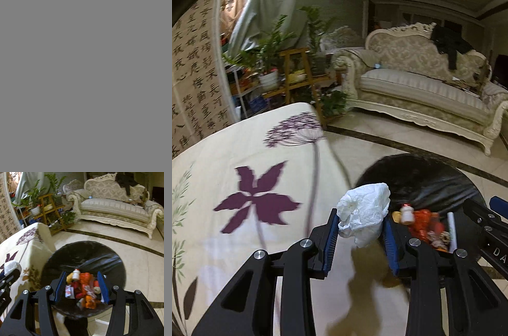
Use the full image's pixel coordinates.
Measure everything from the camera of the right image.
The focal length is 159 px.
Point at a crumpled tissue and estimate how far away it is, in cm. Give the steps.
Pixel: (364, 212)
Edge pixels: (339, 217), (387, 214)
Size in pixels = sqrt((387 - 339)^2 + (217 - 214)^2) = 48 px
Real size ≈ 3.2 cm
Depth = focal length * real size / size in pixels = 159 * 3.2 / 48 = 10.6 cm
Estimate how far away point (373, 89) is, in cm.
129.6
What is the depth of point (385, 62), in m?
1.561
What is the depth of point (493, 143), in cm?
141.6
